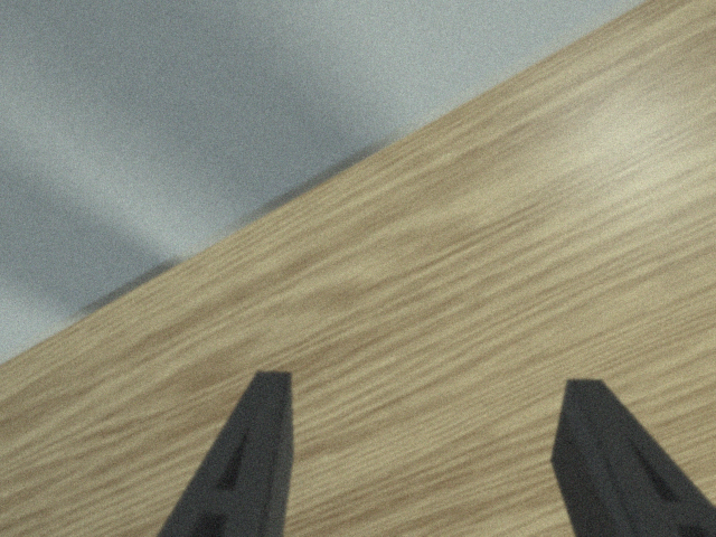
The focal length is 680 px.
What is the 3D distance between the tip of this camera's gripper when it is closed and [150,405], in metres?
0.887

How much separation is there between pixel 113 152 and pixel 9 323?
1.30 inches

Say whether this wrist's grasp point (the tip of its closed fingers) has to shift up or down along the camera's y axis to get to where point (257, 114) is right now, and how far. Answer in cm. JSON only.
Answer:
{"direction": "up", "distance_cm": 4.0}

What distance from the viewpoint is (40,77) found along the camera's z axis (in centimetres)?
8.2

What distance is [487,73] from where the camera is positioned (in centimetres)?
8.0

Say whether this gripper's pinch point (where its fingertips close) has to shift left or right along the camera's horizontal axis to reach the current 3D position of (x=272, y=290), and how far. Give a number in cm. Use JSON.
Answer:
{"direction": "left", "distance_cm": 11.4}

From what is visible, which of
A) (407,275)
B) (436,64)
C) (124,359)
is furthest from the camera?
(124,359)

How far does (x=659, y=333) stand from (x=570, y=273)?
0.149 m

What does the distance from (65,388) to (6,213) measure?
2.960 ft

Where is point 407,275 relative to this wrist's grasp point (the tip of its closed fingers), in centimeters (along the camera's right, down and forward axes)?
(5.0, -1.2, 71.3)

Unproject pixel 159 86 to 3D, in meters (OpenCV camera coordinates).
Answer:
(-0.024, -0.022, 0.082)

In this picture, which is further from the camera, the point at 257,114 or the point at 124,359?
the point at 124,359

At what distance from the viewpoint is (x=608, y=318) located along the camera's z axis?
831 millimetres

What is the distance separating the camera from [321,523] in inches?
40.18

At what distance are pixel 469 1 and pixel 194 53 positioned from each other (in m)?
0.032

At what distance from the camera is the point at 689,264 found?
79.2cm

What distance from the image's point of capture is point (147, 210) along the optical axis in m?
0.090

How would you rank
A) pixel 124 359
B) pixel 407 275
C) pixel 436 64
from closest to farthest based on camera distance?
pixel 436 64
pixel 407 275
pixel 124 359

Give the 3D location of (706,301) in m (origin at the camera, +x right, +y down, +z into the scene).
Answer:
(0.419, 0.040, 0.816)

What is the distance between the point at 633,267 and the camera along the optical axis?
31.36 inches

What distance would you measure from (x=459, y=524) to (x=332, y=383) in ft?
1.052

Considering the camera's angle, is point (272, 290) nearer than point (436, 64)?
No

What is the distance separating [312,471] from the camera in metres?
0.969

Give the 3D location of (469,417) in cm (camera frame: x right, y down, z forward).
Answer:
(15.0, 20.1, 91.4)

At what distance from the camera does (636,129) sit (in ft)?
2.349

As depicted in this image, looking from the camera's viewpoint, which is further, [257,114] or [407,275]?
[407,275]

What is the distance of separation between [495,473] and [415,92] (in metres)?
0.954
